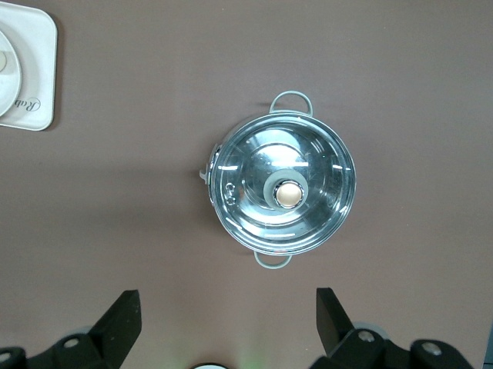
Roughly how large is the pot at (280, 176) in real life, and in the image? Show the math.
Real size ≈ 23.8 cm
Edge pixels: (224, 226), (340, 139)
Size in the image = sqrt((340 - 224)^2 + (226 - 139)^2) = 145 px
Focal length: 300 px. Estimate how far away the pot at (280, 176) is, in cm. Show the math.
Depth = focal length * real size / size in the image = 300 * 23.8 / 145 = 49.2 cm
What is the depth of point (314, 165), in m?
0.561
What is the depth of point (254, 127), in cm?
48.3
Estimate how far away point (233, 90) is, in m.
0.587
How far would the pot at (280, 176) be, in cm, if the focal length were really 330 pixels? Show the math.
Depth = focal length * real size / size in the image = 330 * 23.8 / 145 = 54.2 cm
